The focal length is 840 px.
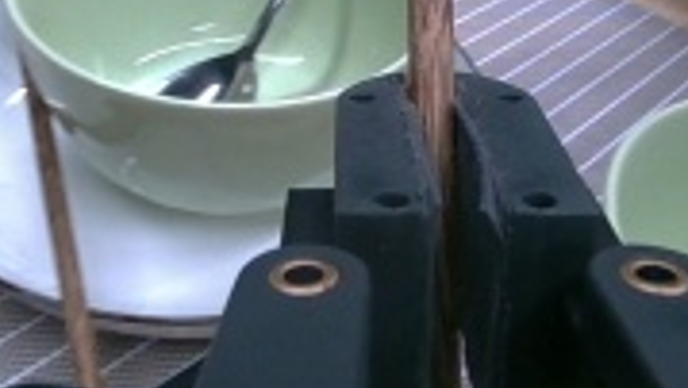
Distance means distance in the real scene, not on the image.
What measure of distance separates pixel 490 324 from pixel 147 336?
17.2 cm

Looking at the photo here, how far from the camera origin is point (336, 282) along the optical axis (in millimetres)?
71

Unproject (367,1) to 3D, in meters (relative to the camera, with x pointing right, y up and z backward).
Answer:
(0.009, 0.075, -0.319)

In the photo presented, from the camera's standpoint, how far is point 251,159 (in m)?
0.26

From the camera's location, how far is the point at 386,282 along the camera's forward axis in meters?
0.08

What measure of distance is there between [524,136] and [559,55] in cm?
32.5

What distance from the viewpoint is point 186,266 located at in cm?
27.6

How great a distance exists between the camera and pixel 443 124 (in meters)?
0.10

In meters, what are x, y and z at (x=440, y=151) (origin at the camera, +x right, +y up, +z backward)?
(0.011, 0.005, -0.100)

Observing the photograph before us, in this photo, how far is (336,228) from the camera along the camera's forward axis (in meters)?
0.08

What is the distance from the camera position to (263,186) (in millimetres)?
267

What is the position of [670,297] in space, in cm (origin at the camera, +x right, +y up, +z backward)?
(2.7, -0.8, -7.0)

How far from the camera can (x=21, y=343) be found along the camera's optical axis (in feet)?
0.78

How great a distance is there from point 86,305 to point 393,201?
0.17 metres

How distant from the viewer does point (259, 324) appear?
66mm
